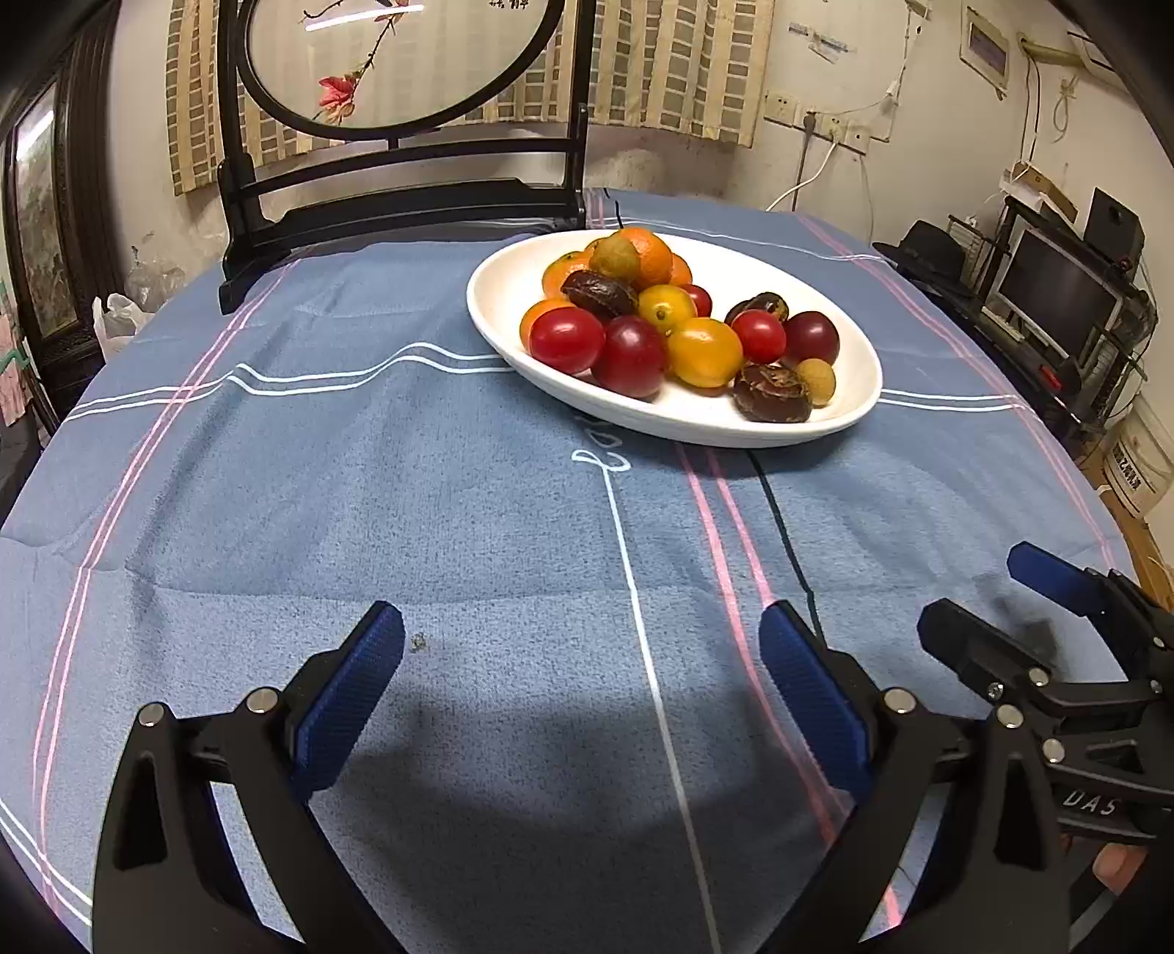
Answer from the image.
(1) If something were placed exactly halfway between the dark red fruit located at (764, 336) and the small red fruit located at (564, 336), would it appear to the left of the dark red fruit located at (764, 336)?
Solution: Yes.
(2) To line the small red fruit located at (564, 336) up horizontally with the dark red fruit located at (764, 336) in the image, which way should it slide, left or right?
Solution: Right.
